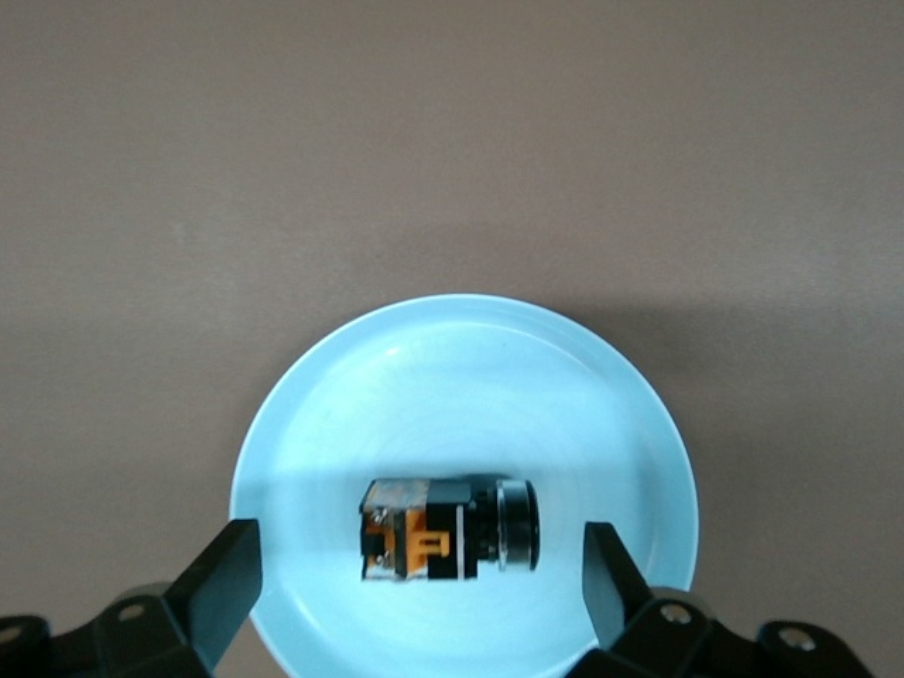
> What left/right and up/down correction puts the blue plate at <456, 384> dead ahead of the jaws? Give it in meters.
Right: 0.010 m; up: 0.040 m
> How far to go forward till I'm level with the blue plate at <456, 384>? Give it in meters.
0.067 m
